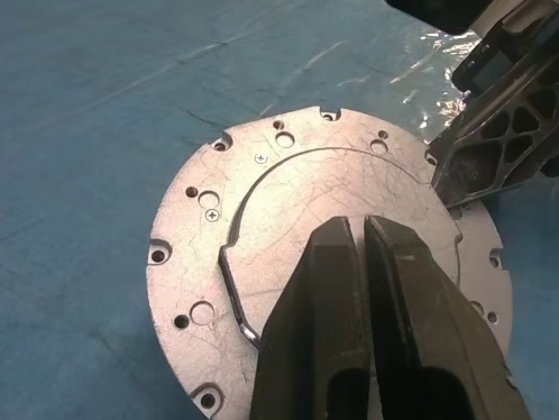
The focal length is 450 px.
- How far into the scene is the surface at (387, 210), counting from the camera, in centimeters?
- 11.5 centimeters
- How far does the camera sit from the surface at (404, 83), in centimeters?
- 26.8 centimeters
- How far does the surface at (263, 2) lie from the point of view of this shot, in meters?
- 0.347 meters
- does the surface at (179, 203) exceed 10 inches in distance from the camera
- no
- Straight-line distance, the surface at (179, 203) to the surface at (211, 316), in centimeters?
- 2.9 centimeters
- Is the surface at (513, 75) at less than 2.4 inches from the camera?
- no
